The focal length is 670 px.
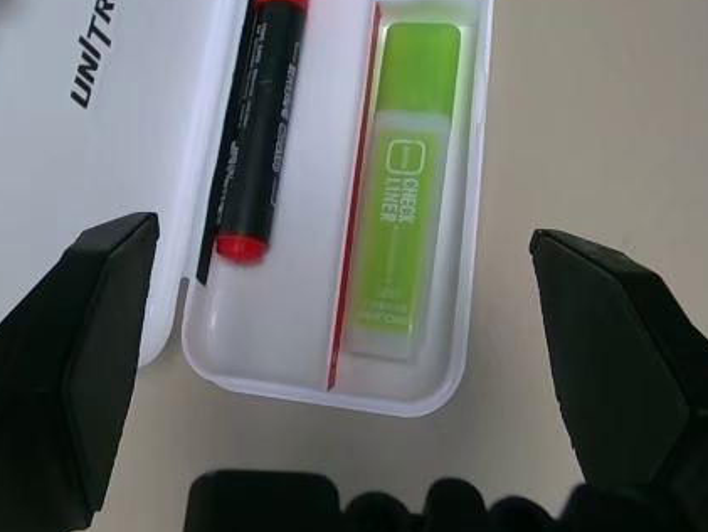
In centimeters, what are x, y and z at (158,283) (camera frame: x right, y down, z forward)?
(-6.3, 0.5, 20.9)

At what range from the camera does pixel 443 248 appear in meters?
0.211

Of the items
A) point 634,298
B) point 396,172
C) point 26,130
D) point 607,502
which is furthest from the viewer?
point 396,172

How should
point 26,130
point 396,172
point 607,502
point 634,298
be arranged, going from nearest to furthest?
1. point 607,502
2. point 634,298
3. point 26,130
4. point 396,172

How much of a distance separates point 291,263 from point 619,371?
136 millimetres

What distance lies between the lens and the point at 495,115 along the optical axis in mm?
220

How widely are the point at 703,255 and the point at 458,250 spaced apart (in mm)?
71

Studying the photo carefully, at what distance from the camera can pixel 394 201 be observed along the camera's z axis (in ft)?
0.686

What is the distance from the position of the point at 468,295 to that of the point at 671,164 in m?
0.075

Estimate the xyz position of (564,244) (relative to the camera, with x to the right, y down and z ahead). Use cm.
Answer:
(3.5, -0.4, 11.3)

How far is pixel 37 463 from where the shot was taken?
3.07 inches

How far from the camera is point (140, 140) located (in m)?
0.204

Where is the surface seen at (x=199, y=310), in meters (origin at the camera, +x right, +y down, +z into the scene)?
(-0.050, 0.014, 0.213)

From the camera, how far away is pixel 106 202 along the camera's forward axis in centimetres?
19.4

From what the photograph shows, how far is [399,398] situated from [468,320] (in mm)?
31

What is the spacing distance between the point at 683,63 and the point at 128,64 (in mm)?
178

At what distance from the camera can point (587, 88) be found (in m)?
0.217

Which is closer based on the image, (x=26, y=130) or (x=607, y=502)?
(x=607, y=502)

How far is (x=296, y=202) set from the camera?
0.221 metres

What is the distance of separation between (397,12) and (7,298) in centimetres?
16.0

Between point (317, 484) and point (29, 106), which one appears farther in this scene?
point (29, 106)

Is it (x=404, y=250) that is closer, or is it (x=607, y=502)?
(x=607, y=502)

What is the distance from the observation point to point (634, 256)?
204 mm
